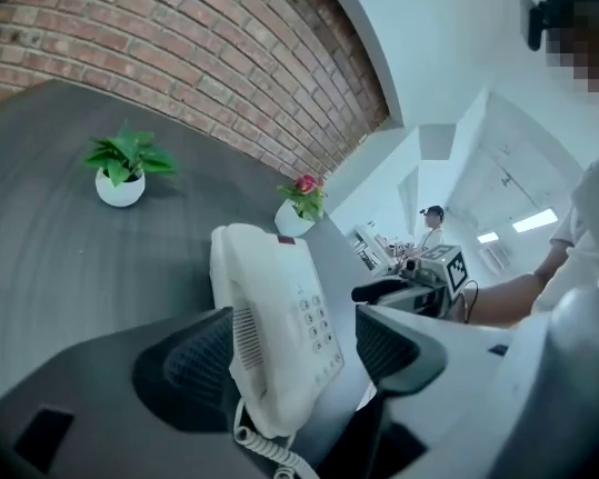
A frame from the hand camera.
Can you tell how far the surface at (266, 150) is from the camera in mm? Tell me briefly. I'd say 657 millimetres.
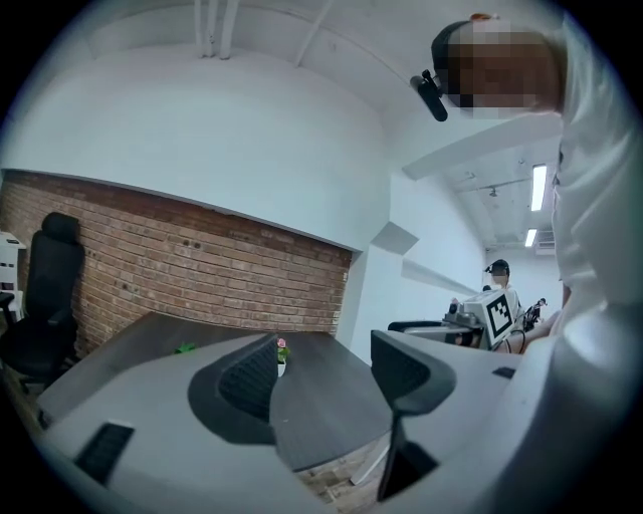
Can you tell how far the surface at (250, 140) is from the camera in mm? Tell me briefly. I'd say 735 millimetres.
